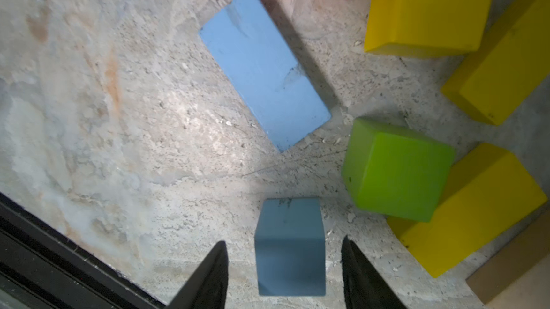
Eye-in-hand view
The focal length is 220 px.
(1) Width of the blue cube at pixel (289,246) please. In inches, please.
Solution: 1.2
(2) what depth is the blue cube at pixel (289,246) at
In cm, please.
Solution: 9.3
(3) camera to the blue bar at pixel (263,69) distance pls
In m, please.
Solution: 0.091
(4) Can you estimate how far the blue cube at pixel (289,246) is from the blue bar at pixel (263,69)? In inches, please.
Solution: 2.8
